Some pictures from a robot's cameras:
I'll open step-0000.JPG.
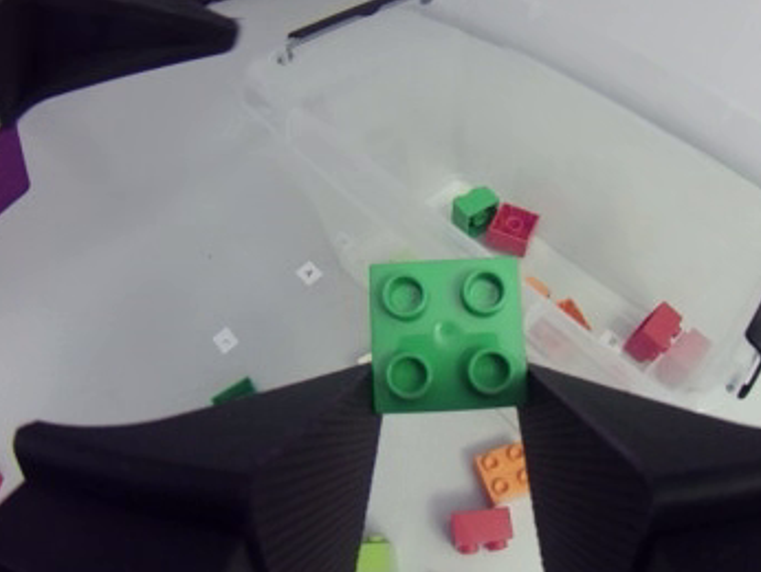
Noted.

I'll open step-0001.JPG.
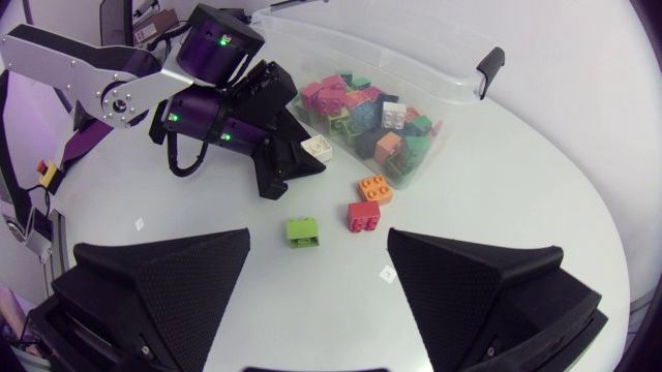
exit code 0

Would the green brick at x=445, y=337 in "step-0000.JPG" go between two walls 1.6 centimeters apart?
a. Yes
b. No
b

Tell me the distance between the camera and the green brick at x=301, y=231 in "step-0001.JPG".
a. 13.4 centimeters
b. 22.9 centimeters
b

